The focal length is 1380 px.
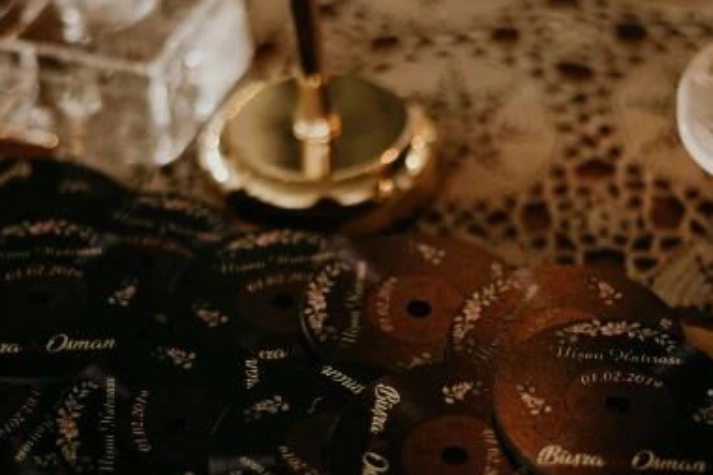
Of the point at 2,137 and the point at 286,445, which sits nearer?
the point at 286,445

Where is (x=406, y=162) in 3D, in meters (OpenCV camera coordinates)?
(0.03, -0.04, 0.72)

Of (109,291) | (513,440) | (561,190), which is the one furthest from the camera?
(561,190)

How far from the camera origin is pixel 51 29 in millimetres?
781

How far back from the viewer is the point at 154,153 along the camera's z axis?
768mm

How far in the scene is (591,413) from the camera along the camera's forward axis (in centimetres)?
53

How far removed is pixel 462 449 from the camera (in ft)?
1.74

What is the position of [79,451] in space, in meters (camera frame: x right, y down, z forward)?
(-0.11, 0.09, 0.55)

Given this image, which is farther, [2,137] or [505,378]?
[2,137]

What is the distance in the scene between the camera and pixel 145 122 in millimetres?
767

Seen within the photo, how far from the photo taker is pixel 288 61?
0.84m

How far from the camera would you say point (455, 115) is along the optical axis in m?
0.79

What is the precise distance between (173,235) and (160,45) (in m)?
0.16

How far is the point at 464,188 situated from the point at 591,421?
24 cm

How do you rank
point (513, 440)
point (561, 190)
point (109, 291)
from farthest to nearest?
point (561, 190) > point (109, 291) > point (513, 440)

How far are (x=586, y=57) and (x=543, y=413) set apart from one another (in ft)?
1.11

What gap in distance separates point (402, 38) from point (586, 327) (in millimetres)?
326

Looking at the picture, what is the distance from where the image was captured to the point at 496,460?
0.53 metres

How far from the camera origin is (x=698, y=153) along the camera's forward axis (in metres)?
0.61

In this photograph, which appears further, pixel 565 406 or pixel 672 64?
pixel 672 64

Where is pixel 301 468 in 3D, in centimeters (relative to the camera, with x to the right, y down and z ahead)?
(-2, 9, 54)

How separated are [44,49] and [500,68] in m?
0.26

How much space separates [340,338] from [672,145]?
26cm
